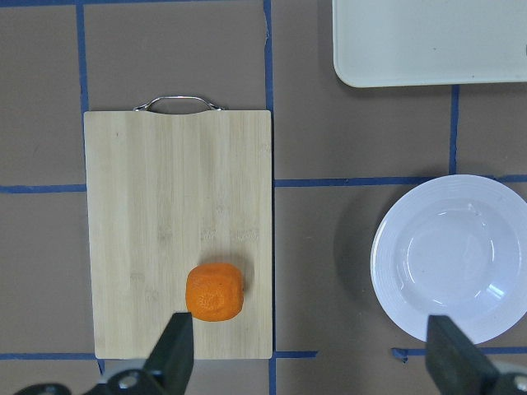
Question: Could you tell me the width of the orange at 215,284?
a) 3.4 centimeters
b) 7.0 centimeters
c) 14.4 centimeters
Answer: b

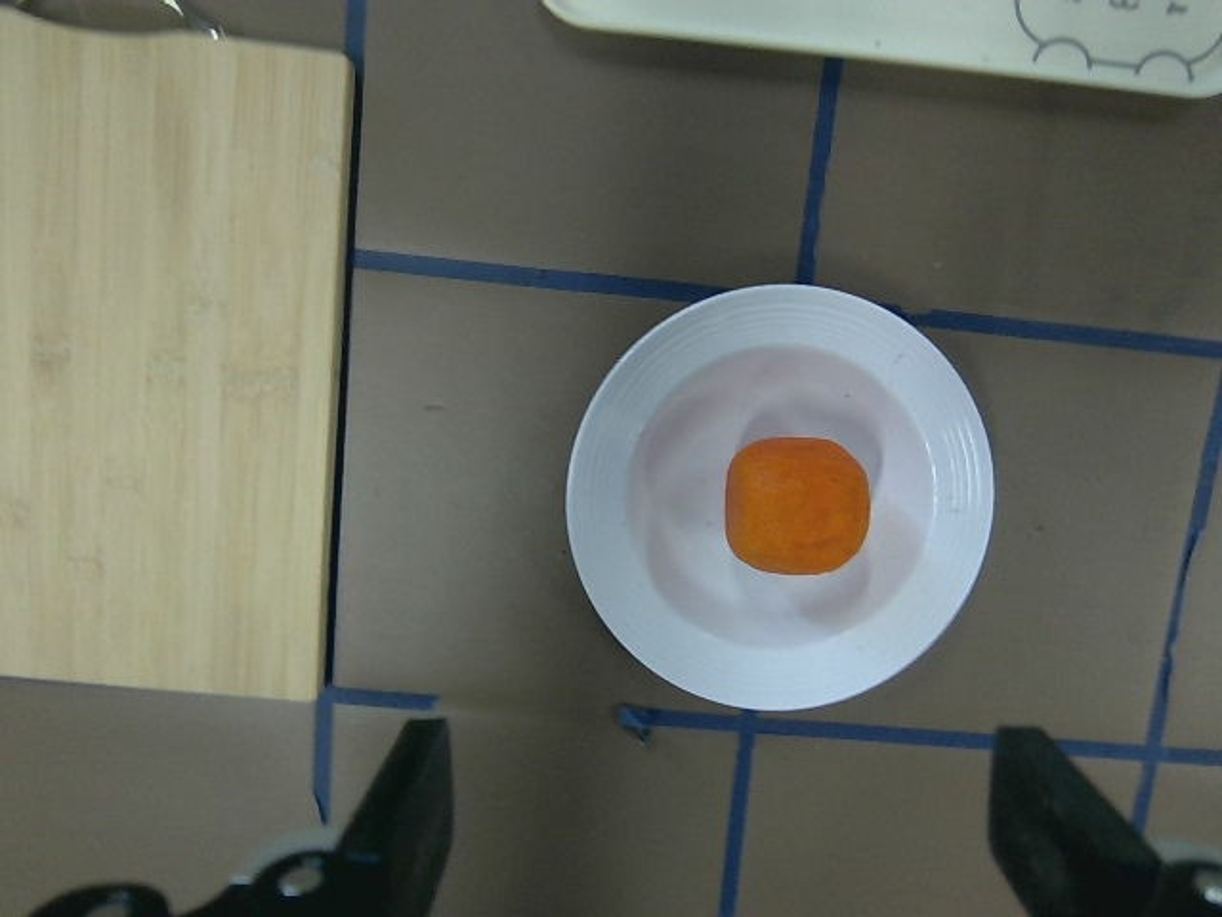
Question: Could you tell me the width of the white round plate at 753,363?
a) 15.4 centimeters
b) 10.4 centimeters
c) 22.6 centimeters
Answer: c

